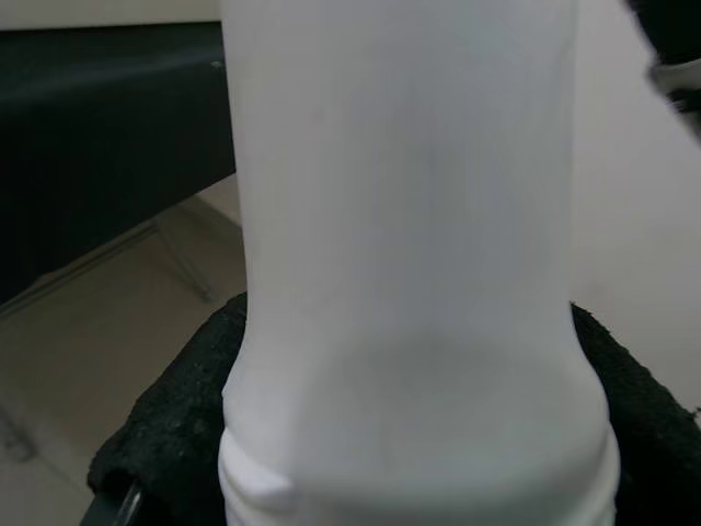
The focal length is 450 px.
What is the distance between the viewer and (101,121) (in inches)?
10.56

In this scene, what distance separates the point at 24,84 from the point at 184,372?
9.66 inches

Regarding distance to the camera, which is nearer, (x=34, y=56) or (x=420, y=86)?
(x=420, y=86)

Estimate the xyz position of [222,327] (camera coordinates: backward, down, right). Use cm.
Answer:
(-7.2, 1.0, -2.1)

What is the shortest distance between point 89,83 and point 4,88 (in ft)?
0.14

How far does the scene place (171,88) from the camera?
0.30 meters

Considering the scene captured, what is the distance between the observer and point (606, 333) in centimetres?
7.1

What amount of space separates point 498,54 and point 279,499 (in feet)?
0.20

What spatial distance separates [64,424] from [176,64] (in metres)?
0.77

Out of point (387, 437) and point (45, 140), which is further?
point (45, 140)

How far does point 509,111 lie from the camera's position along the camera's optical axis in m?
0.06

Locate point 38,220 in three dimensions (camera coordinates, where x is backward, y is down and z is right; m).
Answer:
(-0.263, -0.027, -0.188)

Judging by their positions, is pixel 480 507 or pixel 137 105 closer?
pixel 480 507

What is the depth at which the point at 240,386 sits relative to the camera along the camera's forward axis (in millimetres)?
63

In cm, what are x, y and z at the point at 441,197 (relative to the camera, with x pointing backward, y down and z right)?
(-5.9, -0.9, 1.2)

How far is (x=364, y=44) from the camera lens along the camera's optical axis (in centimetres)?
5.4

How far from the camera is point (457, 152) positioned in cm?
5.8

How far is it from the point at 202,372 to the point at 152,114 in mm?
287

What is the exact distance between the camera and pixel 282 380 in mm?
59

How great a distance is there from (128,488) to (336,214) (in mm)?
42

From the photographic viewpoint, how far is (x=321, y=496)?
0.180ft
